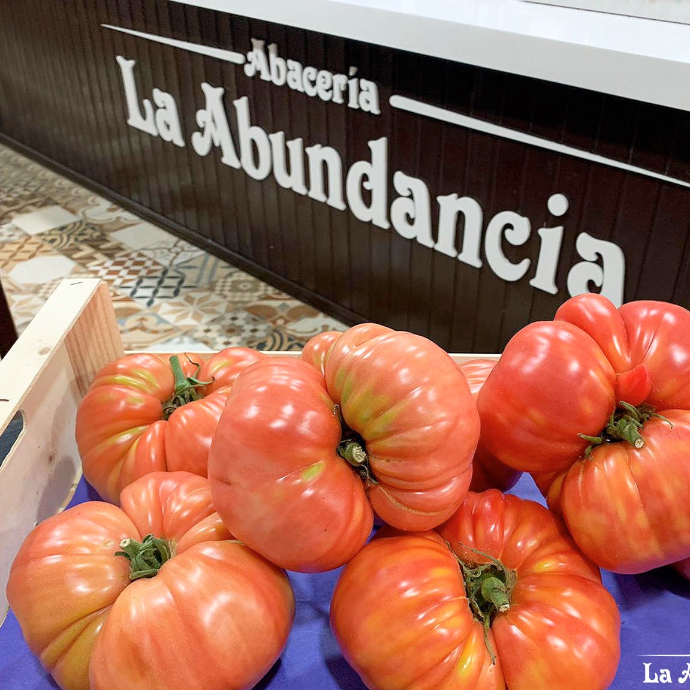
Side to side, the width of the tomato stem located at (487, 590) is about 22 millimeters.
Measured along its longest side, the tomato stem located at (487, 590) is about 48 millimeters.
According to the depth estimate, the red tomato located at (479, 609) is 442 millimeters from the camera.
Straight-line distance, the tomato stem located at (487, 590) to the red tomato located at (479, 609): 9 millimeters.
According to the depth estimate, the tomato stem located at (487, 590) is 443 millimeters from the camera.
